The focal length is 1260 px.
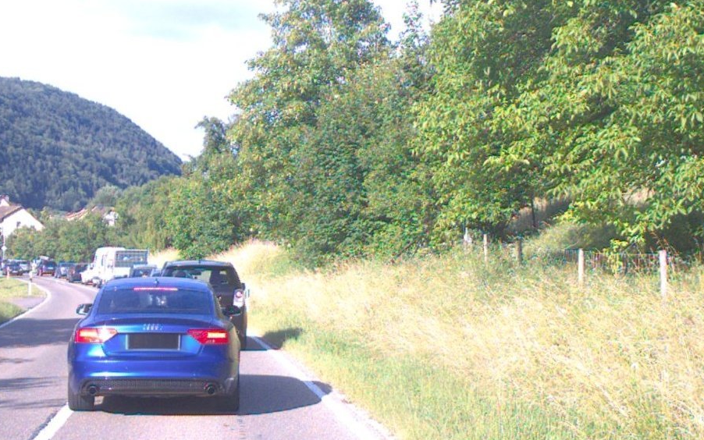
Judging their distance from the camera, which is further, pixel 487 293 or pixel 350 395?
pixel 487 293

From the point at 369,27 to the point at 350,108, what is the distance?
690 centimetres

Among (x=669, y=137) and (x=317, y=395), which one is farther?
(x=669, y=137)

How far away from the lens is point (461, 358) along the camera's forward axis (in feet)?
52.4

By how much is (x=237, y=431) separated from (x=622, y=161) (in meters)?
9.77

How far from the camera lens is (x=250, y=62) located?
2071 inches

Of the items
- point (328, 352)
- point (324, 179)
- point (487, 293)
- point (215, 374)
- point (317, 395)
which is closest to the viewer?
point (215, 374)

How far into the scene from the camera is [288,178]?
2055 inches

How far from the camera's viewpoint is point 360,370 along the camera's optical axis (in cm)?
1721

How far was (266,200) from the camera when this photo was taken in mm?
52170

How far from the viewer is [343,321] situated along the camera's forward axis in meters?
27.9

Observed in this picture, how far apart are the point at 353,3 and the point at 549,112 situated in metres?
32.8

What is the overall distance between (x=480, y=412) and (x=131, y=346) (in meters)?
3.54

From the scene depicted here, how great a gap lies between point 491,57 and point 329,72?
1244 inches

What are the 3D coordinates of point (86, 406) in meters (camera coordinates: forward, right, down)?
(12.94, -2.76, 1.84)

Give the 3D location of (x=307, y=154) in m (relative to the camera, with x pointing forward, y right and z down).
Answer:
(47.11, -1.65, -2.35)

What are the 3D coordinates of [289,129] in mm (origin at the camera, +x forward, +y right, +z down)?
(54276, -2727, -3729)

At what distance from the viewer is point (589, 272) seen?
74.1ft

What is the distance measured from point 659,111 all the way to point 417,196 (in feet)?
49.0

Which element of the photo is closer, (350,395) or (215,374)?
(215,374)

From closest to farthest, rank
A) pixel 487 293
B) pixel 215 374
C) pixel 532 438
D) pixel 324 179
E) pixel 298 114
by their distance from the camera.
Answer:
pixel 532 438 < pixel 215 374 < pixel 487 293 < pixel 324 179 < pixel 298 114

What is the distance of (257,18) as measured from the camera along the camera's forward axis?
178 feet

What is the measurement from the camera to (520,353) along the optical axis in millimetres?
14023
